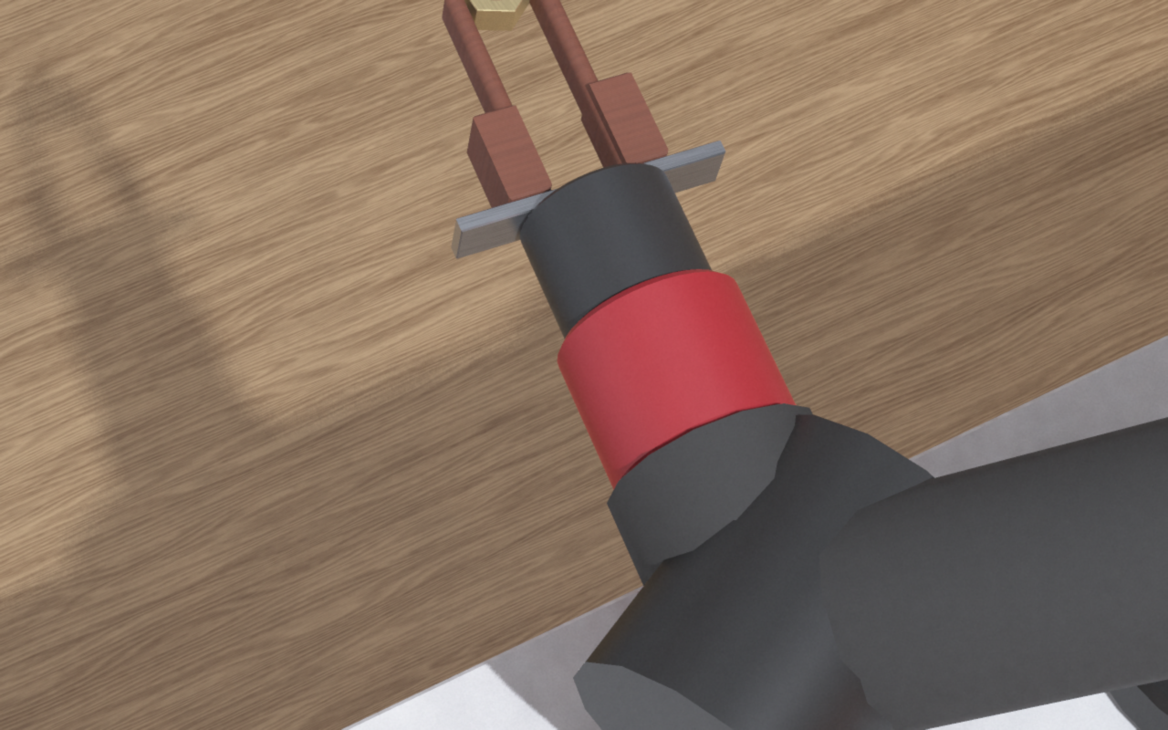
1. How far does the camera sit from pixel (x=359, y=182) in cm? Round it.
around 215 cm
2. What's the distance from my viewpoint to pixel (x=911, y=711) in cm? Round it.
around 85 cm
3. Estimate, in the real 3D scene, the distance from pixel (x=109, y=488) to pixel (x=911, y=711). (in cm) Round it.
around 126 cm
